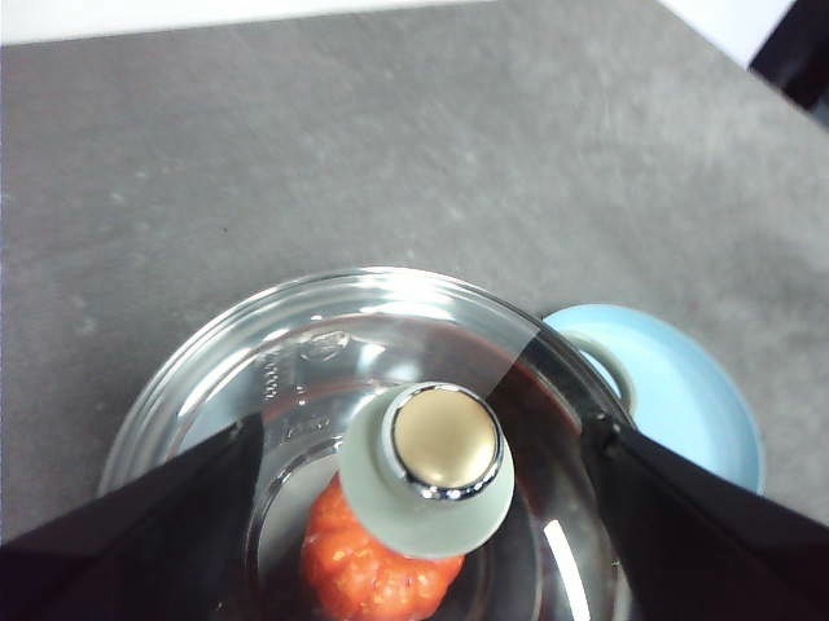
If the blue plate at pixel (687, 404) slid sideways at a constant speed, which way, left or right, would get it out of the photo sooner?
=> Right
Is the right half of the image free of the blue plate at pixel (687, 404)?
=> No
